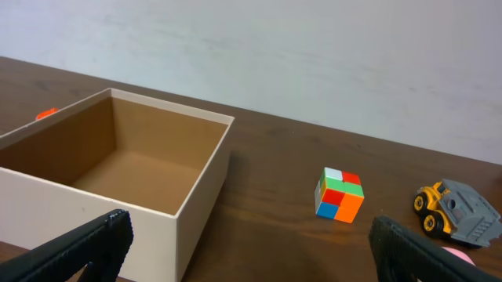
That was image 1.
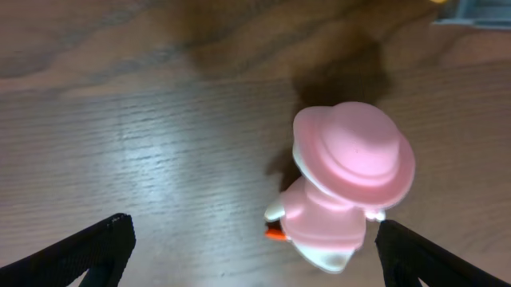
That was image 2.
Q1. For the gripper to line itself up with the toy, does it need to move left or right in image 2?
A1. Right.

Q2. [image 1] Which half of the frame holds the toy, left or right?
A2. Right.

